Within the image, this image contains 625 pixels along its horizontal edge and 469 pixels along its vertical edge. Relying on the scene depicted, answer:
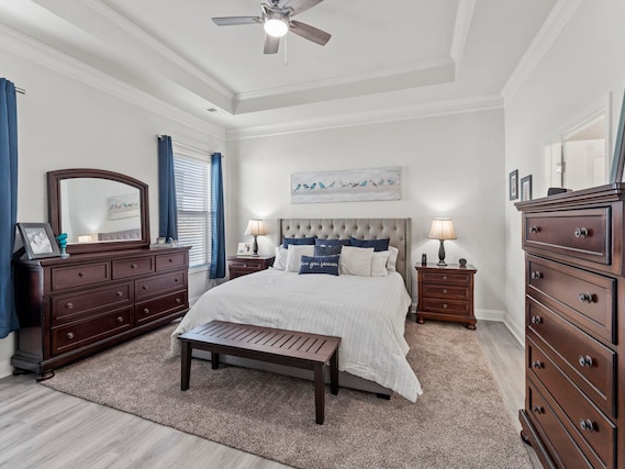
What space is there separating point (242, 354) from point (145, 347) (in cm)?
166

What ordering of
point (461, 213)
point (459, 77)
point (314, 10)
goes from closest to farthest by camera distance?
point (314, 10), point (459, 77), point (461, 213)

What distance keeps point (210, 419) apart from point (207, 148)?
411cm

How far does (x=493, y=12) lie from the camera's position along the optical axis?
2.32m

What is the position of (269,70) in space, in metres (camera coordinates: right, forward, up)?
(-0.52, 3.74, 2.00)

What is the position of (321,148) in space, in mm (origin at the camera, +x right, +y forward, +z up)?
(147, 4798, 1352)

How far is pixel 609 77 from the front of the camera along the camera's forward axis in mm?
1769

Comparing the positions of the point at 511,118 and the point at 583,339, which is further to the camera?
the point at 511,118

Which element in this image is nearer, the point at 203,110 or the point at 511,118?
the point at 511,118

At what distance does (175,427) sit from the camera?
6.48 feet

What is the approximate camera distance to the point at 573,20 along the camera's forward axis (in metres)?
2.14

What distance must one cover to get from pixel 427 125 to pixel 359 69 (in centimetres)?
126

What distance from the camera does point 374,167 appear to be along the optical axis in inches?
177

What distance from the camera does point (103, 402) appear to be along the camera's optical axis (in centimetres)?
225

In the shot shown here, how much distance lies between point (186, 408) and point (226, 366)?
0.64 meters

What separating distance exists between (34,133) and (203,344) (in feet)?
8.41

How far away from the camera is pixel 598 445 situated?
1.01 m

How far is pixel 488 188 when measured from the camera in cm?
397

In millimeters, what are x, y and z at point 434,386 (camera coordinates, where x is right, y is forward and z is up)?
(972, 2393, -1203)

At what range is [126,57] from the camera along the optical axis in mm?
3011

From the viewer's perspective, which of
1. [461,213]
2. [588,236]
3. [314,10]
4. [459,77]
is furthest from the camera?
[461,213]

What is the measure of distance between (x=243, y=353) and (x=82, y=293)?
1.83 metres

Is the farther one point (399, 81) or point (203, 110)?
point (203, 110)
